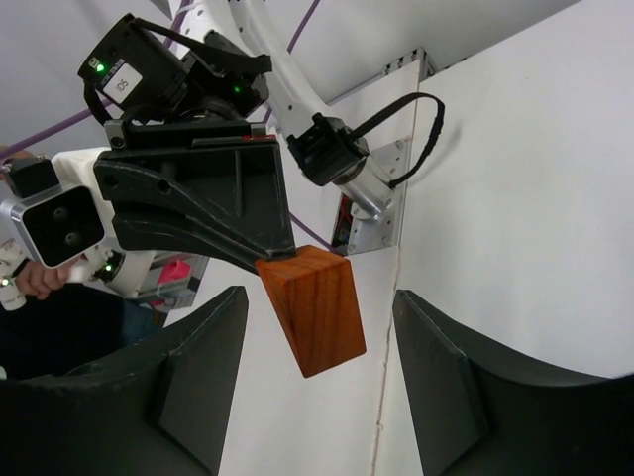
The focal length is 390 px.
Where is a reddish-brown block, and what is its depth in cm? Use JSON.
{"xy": [309, 287], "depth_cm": 15.0}
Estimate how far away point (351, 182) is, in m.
0.55
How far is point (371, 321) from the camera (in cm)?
49.5
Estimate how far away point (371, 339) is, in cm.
48.2
